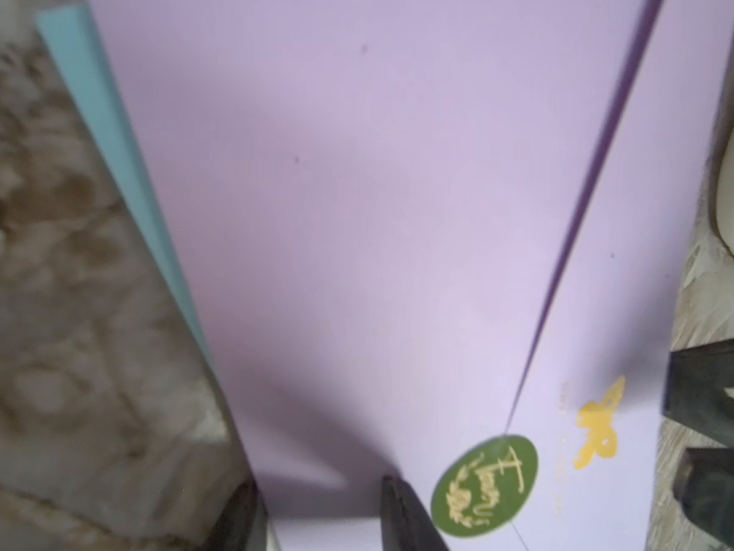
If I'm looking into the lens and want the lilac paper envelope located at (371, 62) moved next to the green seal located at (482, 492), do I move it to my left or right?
left
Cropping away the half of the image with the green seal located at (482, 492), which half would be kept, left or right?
left
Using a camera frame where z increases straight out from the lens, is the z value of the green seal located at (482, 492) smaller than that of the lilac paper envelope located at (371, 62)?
no
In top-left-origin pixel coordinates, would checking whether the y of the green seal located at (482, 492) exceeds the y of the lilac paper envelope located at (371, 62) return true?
yes
